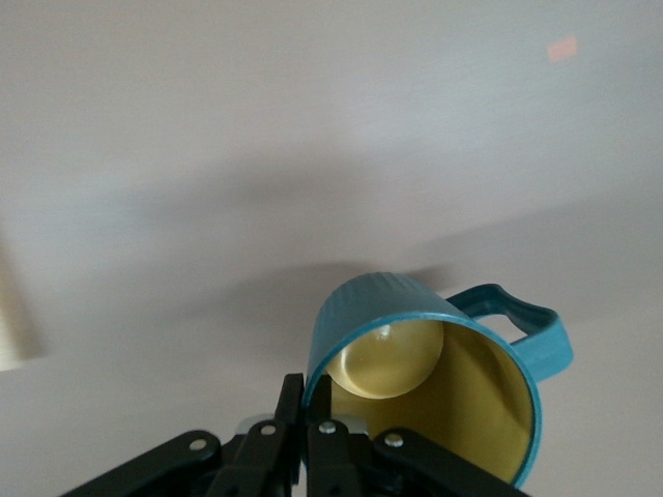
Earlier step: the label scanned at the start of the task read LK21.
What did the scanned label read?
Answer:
The scanned label read LK21.
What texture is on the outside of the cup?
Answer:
The outside of the cup has fine ridges.
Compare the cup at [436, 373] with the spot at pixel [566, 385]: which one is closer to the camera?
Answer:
cup at [436, 373]
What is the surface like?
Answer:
It is a plain, pale grey-white surface with soft shadows across it.
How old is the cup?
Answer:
Can't tell from the photo.
